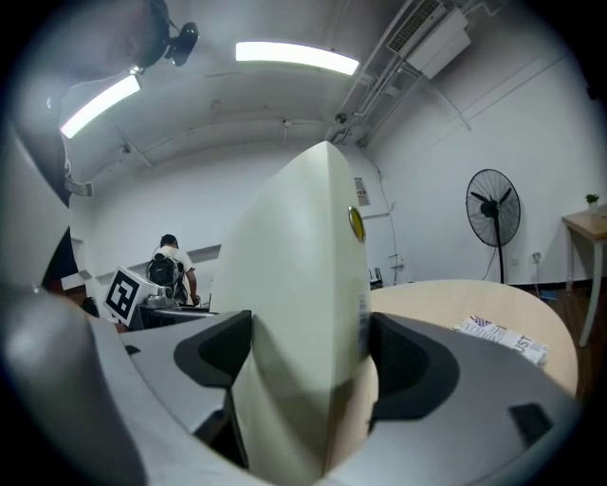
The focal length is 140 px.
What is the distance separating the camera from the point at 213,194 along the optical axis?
175.2 cm

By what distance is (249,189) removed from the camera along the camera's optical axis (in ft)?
6.156

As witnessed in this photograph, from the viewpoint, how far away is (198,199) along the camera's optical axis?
169.2cm

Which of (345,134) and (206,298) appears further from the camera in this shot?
(345,134)

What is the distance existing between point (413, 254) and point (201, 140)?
12.811 ft

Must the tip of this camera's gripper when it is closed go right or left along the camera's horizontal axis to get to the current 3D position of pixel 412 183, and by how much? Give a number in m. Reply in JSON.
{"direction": "right", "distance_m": 1.730}

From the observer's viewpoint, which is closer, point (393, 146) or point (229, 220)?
point (229, 220)

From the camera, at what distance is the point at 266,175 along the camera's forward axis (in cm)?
195.5

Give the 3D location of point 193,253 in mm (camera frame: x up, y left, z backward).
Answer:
(-146, 1501, -1637)

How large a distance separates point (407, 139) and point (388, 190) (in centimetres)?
96.5

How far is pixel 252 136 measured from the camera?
1.870 meters

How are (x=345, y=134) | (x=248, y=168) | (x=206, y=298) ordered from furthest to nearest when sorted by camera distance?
(x=345, y=134) → (x=248, y=168) → (x=206, y=298)

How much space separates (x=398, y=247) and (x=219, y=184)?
3.176m

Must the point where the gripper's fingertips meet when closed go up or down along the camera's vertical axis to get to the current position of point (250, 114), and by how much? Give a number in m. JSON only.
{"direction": "up", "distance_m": 1.918}

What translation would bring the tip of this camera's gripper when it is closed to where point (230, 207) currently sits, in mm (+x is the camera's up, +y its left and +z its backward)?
(538, 1007, -1678)

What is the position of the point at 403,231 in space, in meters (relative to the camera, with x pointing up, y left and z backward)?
(0.215, -1.756, -2.275)

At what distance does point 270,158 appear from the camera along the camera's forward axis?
2.011 metres

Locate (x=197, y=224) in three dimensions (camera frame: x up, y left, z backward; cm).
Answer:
(25.0, 145.1, -165.2)

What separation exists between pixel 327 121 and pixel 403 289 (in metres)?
2.562

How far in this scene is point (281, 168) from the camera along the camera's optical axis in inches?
79.63

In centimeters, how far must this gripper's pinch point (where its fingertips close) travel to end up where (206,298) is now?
210.5

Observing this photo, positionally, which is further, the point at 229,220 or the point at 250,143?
the point at 250,143

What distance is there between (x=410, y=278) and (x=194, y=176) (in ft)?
13.152

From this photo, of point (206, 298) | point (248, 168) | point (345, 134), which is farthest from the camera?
point (345, 134)

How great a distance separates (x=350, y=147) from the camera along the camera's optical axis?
249.0 centimetres

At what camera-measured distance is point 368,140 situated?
7.976 ft

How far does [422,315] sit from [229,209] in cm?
212.6
